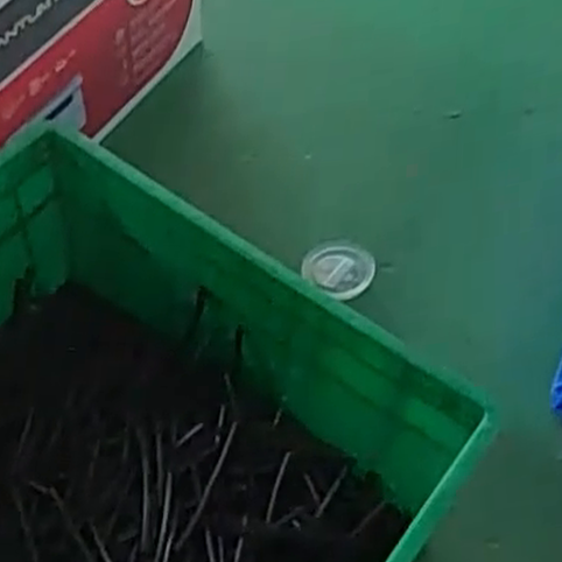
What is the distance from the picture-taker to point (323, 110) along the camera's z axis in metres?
1.34

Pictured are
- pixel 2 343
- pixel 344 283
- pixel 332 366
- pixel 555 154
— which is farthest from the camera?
pixel 555 154

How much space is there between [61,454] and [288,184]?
55.8 cm

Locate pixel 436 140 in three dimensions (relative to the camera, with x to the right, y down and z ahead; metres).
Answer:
(0.224, -0.203, 1.316)

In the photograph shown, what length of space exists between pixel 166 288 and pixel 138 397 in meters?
0.12

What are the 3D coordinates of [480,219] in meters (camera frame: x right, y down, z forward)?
(0.283, -0.087, 1.302)

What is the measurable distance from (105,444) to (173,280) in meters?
0.18

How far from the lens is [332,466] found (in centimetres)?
92.8

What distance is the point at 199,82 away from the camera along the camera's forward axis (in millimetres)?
1283

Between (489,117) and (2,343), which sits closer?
(2,343)

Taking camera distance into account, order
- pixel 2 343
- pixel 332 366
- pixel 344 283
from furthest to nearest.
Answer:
1. pixel 344 283
2. pixel 2 343
3. pixel 332 366

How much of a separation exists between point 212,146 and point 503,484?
60.6 centimetres

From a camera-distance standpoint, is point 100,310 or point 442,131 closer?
point 100,310

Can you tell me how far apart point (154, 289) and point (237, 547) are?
0.28 meters

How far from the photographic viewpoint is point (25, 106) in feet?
3.48

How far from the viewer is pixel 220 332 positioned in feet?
3.10

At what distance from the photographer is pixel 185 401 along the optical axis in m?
0.94

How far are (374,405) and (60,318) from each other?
375 mm

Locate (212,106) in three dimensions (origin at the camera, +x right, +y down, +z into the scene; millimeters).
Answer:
(-97, -247, 1288)

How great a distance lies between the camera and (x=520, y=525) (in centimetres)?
100.3

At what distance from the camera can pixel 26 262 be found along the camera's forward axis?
1.00 meters

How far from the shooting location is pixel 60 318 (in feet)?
3.33

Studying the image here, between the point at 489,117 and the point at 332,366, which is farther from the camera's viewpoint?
the point at 489,117
